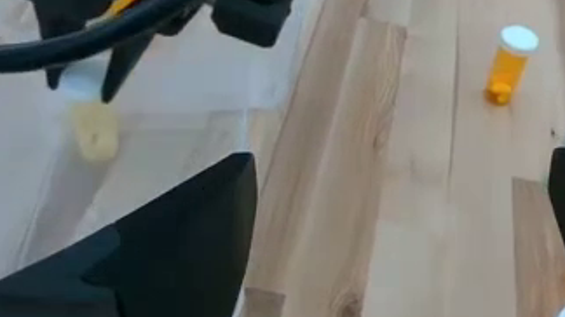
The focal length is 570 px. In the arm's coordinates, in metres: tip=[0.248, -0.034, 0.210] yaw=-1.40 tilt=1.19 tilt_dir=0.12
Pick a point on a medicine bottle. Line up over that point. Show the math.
Medicine bottle: pixel (95, 128)
Where the gripper would land: below the image
Offset right in the image ~ -0.160 m
Offset up in the image ~ 0.197 m
Image right, in the arm's axes = (cos(yaw), sin(yaw)) = (cos(-1.40), sin(-1.40)) = (0.170, -0.985)
Image up, in the arm's axes = (-sin(yaw), cos(yaw)) = (0.985, 0.170)
Move = offset right * image right + offset up * image up = -0.160 * (0.170, -0.985) + 0.197 * (0.985, 0.170) = (0.167, 0.191) m
Goal = tip + move = (0.248, -0.034) + (0.167, 0.191) = (0.415, 0.157) m
Distance to move = sqrt(0.167**2 + 0.191**2) = 0.254 m
Already lined up (within 0.02 m)? 0.254 >= 0.02, so no
